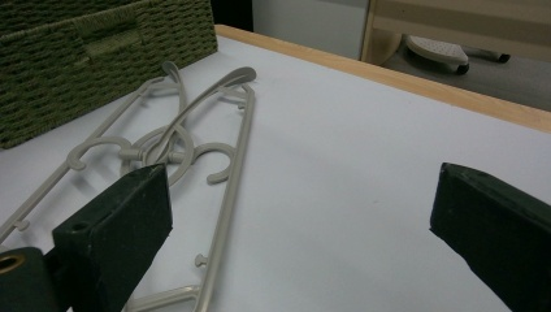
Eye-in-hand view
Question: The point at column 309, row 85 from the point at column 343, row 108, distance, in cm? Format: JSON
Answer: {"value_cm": 8.0}

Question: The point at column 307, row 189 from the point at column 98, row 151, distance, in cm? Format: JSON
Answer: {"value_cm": 26.5}

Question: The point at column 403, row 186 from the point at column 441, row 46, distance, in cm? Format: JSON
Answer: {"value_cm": 175.5}

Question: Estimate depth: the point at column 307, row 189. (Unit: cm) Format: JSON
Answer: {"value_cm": 29.4}

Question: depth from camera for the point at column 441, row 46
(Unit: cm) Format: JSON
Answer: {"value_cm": 166.3}

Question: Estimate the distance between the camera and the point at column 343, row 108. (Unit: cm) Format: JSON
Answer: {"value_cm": 39.7}

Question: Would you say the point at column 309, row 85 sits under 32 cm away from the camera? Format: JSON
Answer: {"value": false}

